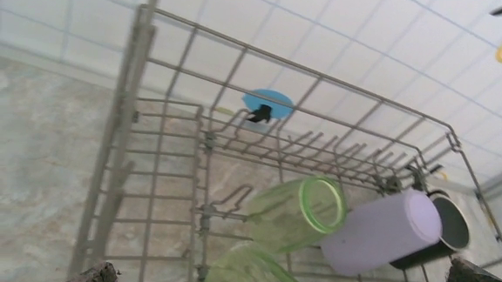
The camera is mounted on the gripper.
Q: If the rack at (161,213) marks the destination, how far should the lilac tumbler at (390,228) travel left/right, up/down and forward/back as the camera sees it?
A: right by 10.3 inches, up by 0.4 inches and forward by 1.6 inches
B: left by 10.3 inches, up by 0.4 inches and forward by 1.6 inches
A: B
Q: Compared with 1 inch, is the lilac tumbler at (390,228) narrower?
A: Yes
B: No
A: B
